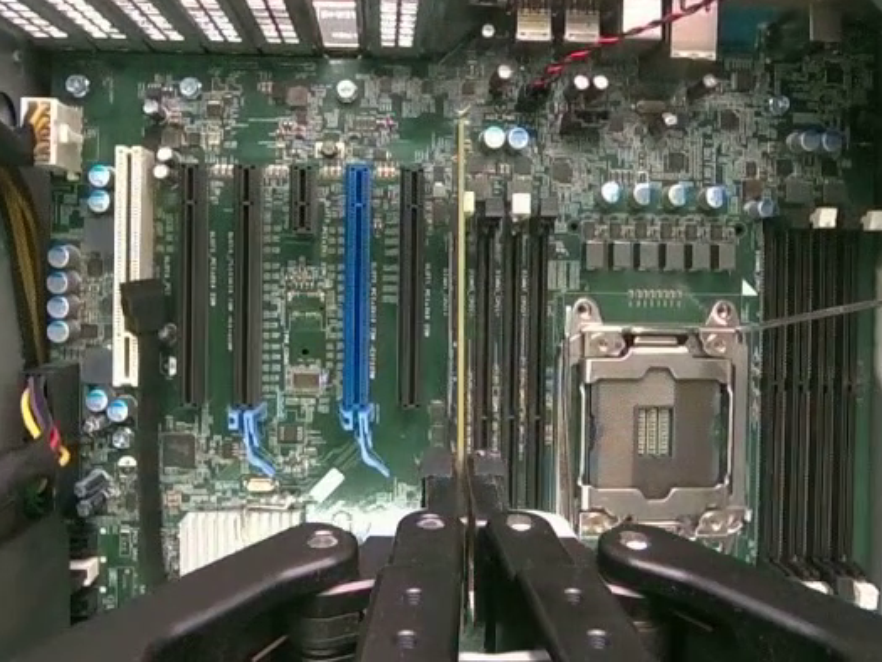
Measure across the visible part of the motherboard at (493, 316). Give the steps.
True size ≈ 28.7 cm
Opposite edges: (52, 332), (810, 306)
Size in the image = √((810 - 52)² + (332 - 306)²) = 758 px
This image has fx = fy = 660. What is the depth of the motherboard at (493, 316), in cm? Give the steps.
Depth = focal length · true size / size in the image = 660 · 28.7 / 758 = 25.0 cm
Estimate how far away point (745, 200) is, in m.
0.260
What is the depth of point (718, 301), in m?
0.259
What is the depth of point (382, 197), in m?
0.252
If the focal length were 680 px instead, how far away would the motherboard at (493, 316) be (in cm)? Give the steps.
Depth = focal length · true size / size in the image = 680 · 28.7 / 758 = 25.7 cm
